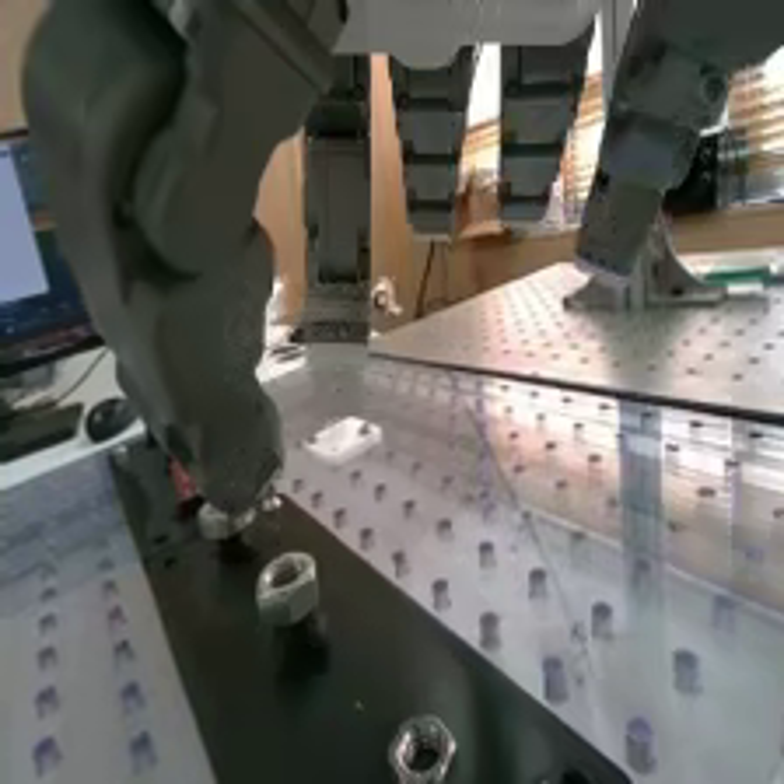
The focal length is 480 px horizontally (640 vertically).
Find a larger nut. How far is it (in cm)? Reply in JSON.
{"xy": [288, 593], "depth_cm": 14.7}
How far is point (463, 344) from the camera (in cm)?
46.6
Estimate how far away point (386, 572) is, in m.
0.19
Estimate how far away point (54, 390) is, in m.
1.11
